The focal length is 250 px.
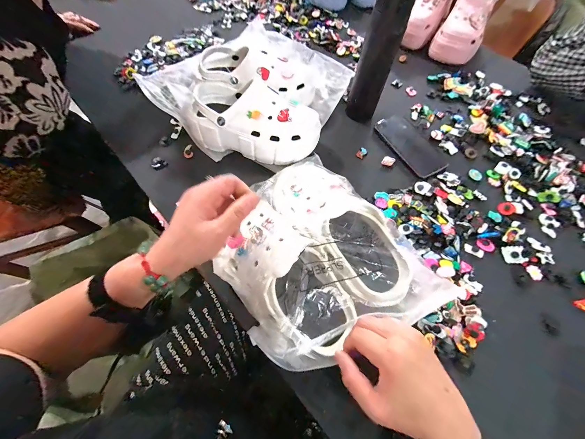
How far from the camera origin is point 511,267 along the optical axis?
433 mm

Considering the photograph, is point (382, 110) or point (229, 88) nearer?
point (229, 88)

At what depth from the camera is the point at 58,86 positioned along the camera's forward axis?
467 mm

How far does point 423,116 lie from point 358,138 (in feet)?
0.566

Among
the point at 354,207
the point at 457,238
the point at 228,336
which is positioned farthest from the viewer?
the point at 228,336

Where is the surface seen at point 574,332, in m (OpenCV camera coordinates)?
(0.443, 0.177, 0.397)

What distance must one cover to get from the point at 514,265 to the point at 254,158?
49.8 cm

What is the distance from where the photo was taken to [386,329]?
0.845ft

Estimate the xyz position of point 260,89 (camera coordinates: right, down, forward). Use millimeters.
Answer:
(-56, -225, 438)

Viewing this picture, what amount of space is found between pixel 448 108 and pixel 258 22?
20.44 inches

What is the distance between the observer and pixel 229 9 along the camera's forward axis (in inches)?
28.97

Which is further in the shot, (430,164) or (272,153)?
(430,164)

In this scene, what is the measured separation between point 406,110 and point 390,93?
6.5 centimetres

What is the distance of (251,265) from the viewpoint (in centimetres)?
34.0

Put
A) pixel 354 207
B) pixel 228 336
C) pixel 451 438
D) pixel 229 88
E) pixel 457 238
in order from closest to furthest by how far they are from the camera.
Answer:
pixel 451 438 < pixel 354 207 < pixel 457 238 < pixel 229 88 < pixel 228 336

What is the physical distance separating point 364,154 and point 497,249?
29.1 cm

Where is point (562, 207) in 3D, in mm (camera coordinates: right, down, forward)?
(509, -22, 476)

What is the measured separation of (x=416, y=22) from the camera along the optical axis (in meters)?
0.641

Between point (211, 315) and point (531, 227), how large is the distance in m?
0.649

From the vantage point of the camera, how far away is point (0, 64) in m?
0.405

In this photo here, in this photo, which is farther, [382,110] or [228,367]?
[382,110]

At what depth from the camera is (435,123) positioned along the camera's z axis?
569mm

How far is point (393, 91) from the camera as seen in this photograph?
615mm
